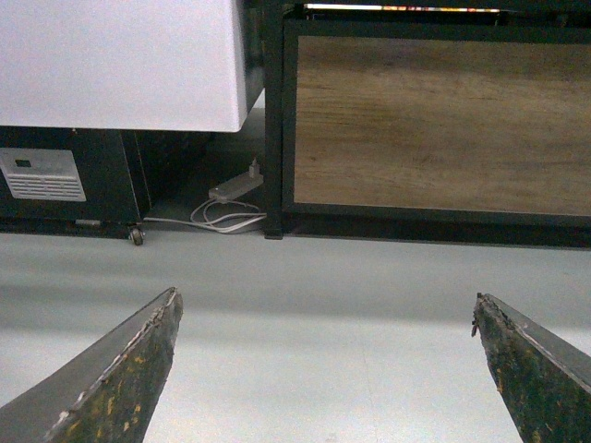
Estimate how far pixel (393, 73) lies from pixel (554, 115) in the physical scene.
Estimated: 0.386m.
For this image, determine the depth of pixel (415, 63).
I'd say 0.775m.
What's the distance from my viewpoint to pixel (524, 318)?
The depth is 0.086m.
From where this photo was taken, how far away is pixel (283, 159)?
About 0.913m.
